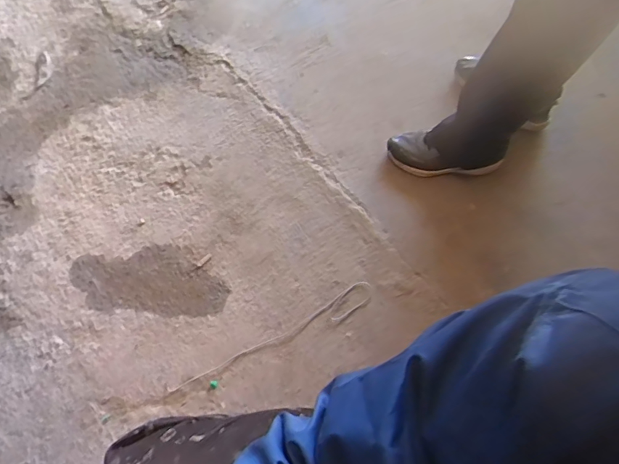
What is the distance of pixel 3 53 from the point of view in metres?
1.174

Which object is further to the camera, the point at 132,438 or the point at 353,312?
the point at 353,312

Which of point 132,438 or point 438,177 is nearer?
point 132,438

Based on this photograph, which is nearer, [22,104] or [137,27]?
[22,104]

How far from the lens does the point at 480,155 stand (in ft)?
3.830

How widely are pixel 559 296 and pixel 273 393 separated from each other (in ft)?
2.289

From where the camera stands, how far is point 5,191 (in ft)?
3.354

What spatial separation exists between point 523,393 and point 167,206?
92.0cm

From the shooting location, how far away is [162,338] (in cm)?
90.8

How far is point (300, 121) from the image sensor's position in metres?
1.118

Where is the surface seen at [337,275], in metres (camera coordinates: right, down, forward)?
(0.060, 0.094, 0.980)

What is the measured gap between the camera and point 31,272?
947mm

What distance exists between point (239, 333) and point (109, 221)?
1.270ft

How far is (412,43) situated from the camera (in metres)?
1.278

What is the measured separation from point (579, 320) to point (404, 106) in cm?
119.9

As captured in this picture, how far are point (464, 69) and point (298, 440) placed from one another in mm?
1092

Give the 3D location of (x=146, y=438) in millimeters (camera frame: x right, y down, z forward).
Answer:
(-167, 212, 464)

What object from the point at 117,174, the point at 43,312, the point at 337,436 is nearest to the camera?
the point at 337,436

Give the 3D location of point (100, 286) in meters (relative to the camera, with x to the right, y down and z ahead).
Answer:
(-0.436, 0.113, 0.943)

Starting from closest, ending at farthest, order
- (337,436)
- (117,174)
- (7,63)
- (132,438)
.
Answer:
(337,436), (132,438), (117,174), (7,63)

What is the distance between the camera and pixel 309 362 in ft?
2.970

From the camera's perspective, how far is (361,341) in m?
0.928

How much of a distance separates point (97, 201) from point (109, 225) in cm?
7.0
